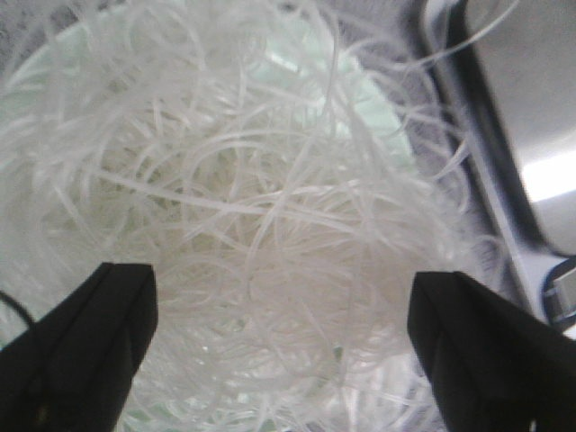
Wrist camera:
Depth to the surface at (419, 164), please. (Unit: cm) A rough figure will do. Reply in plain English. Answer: The distance between the lens and the surface at (419, 164) is 22 centimeters.
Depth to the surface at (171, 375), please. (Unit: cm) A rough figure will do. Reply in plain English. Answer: The distance between the lens and the surface at (171, 375) is 18 centimeters.
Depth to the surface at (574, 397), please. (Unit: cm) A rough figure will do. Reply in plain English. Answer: The distance between the lens and the surface at (574, 397) is 6 centimeters.
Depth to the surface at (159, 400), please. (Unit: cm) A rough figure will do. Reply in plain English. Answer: The distance between the lens and the surface at (159, 400) is 18 centimeters.
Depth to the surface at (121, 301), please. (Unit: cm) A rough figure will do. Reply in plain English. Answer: The distance between the lens and the surface at (121, 301) is 9 centimeters.
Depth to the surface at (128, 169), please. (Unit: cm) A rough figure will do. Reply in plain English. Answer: The distance between the lens and the surface at (128, 169) is 19 centimeters.
